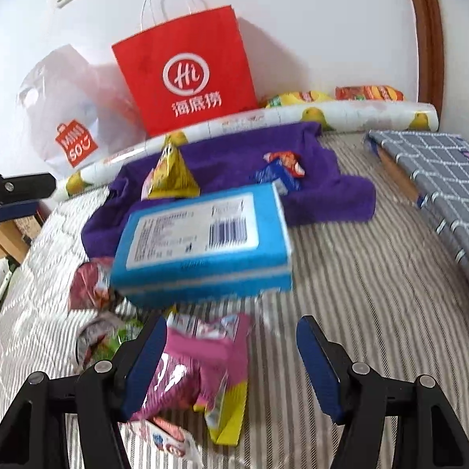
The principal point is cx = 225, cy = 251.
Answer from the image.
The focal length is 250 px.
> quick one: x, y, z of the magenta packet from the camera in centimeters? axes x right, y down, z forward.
(-1.6, 6.4, 13.4)
